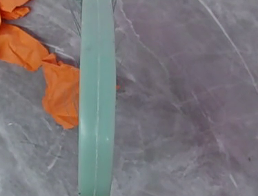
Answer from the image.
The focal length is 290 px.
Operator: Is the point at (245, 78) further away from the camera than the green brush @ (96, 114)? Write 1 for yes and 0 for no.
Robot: 1
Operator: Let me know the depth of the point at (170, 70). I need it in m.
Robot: 0.330 meters
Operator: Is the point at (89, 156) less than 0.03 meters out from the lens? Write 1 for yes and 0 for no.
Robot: 0
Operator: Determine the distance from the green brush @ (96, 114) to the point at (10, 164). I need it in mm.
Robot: 232 millimeters
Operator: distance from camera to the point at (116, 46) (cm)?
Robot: 32.2 centimeters
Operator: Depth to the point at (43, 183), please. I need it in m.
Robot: 0.272 meters
